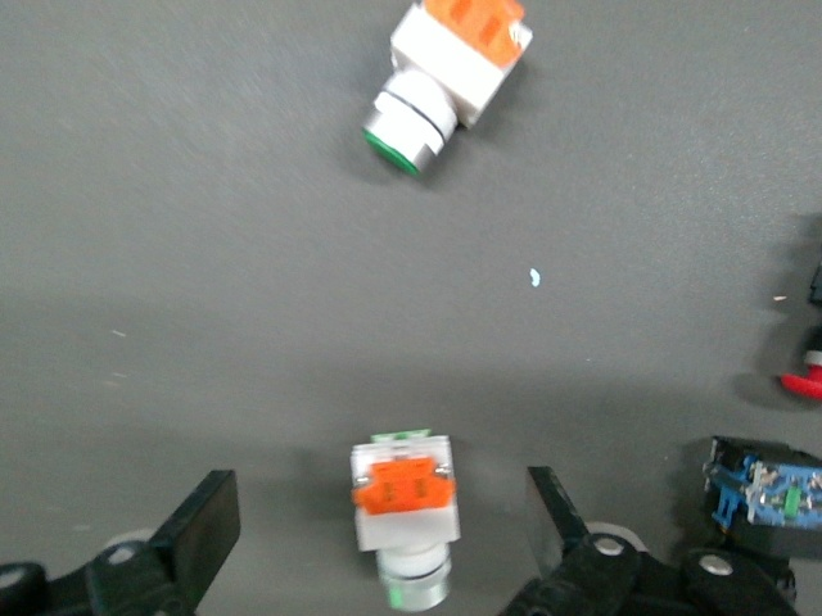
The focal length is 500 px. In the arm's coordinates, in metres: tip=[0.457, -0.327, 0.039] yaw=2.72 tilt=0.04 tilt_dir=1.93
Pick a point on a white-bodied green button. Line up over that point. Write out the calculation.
White-bodied green button: pixel (405, 520)
Going straight down, the gripper lands at: (385, 478)
Gap right in the image: about 0.007 m
Gap up in the image: about -0.016 m
Image right, in the arm's axes = (cos(yaw), sin(yaw)) = (cos(2.72), sin(2.72)) = (-0.912, 0.409)
Image up, in the arm's axes = (-sin(yaw), cos(yaw)) = (-0.409, -0.912)
Move = gap right * image right + gap up * image up = 0.007 * (-0.912, 0.409) + (-0.016) * (-0.409, -0.912) = (0.000, 0.017) m
Goal = tip + move = (0.457, -0.327) + (0.000, 0.017) = (0.457, -0.310) m
Distance to move = sqrt(0.000^2 + 0.017^2) = 0.017 m
Lined up before the move (within 0.02 m)? 0.017 < 0.02, so yes
